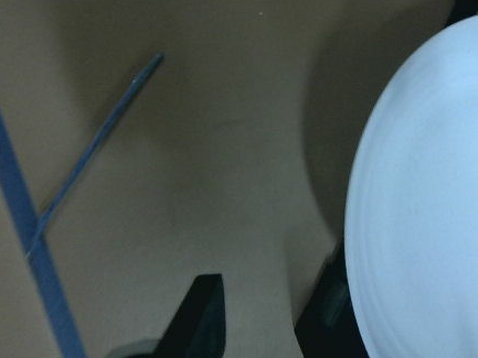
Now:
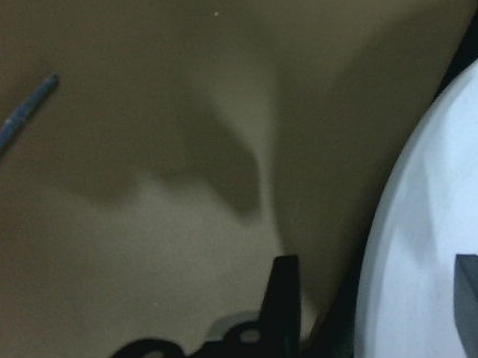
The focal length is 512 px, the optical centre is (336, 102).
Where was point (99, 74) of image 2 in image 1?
[187, 53]
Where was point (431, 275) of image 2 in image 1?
[417, 198]
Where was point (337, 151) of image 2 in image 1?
[349, 111]
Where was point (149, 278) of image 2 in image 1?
[218, 194]
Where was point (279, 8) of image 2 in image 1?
[304, 8]
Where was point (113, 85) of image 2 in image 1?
[195, 60]
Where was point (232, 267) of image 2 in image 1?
[275, 192]
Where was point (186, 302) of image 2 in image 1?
[243, 215]
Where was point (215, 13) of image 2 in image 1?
[261, 13]
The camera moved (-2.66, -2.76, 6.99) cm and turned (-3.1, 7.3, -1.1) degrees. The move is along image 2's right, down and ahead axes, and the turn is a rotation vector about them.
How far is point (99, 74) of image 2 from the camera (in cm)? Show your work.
In image 1: (187, 53)
Lens distortion: small
Without the rotation = (187, 53) rotated by (3.1, -7.3, 1.1) degrees = (113, 18)
Shift in y = 18 - 74 = -56 px
Pixels from centre = 18 - 102 = -84 px
Depth = (focal length * move down - pixels from centre * move ahead) / shift = (512 * (-2.76) - (-84) * 6.99) / (-56) = (-1413.12 - (-587.16)) / (-56) = -825.96 / (-56) = 14.7 cm
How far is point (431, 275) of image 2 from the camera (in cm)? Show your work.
In image 1: (417, 198)
Lens distortion: small
Without the rotation = (417, 198) rotated by (3.1, -7.3, 1.1) degrees = (349, 169)
Shift in y = 169 - 275 = -106 px
Pixels from centre = 169 - 102 = 67 px
Depth = (focal length * move down - pixels from centre * move ahead) / shift = (512 * (-2.76) - 67 * 6.99) / (-106) = (-1413.12 - 468.33) / (-106) = -1881.45 / (-106) = 17.7 cm
